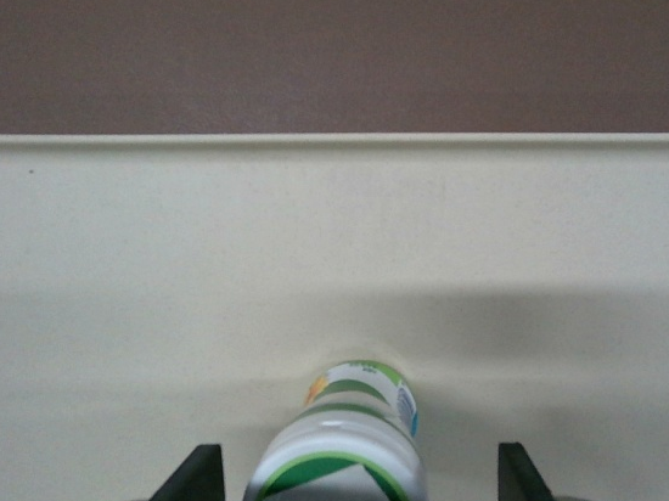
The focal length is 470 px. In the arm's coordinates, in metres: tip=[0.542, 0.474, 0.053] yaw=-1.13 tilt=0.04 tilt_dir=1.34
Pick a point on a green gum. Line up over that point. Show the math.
Green gum: pixel (343, 487)
Going straight down, the gripper lands at: (363, 447)
Error right in the picture: about -0.004 m
Error up in the picture: about -0.001 m
Picture right, in the arm's axes = (cos(yaw), sin(yaw)) = (cos(-1.13), sin(-1.13)) = (0.427, -0.904)
Picture up, in the arm's axes = (-sin(yaw), cos(yaw)) = (0.904, 0.427)
Move = error right * picture right + error up * picture up = -0.004 * (0.427, -0.904) + (-0.001) * (0.904, 0.427) = (-0.003, 0.003) m
Goal = tip + move = (0.542, 0.474) + (-0.003, 0.003) = (0.539, 0.477) m
Distance to move = sqrt((-0.003)^2 + 0.003^2) = 0.004 m
Lined up already (within 0.02 m)? 0.004 < 0.02, so yes
